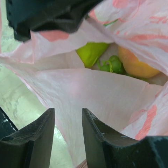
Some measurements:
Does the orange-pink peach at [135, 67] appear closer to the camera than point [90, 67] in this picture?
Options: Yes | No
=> Yes
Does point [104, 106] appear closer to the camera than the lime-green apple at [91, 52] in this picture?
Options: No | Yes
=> Yes
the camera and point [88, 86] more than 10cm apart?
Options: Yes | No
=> Yes
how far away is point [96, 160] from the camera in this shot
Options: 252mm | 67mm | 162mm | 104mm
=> 67mm
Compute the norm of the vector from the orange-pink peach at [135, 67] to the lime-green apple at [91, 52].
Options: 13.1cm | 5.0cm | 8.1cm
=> 8.1cm
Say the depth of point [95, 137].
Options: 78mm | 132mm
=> 78mm
